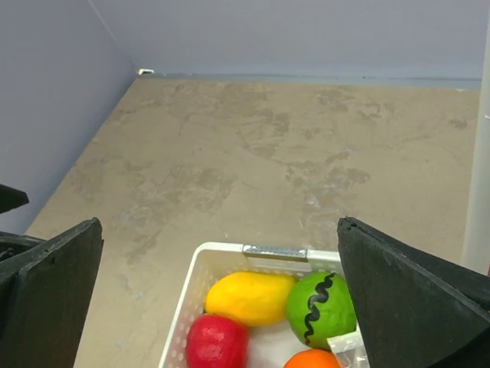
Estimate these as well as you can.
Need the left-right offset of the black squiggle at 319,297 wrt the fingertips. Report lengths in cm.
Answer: 10.2 centimetres right, more or less.
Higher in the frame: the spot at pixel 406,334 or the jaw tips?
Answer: The jaw tips are higher in the frame.
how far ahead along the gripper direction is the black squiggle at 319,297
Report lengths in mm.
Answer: About 95 millimetres.
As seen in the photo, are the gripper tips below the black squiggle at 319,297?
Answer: No.
